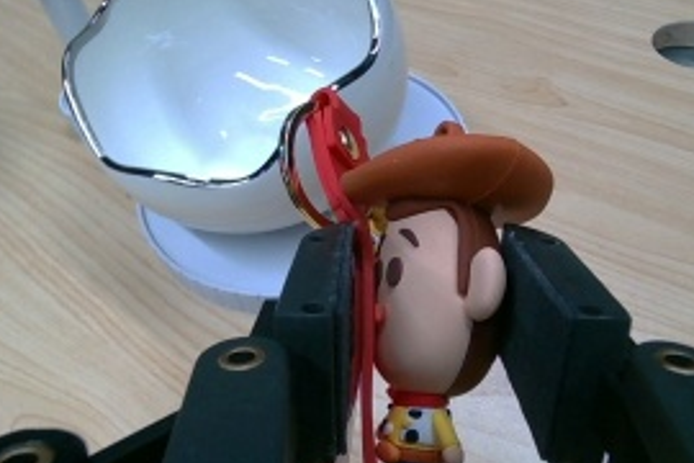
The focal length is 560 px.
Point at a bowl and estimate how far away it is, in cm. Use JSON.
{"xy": [232, 27], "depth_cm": 26.6}
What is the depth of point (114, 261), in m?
0.271
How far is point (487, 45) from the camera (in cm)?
35.0
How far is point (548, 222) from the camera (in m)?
0.261
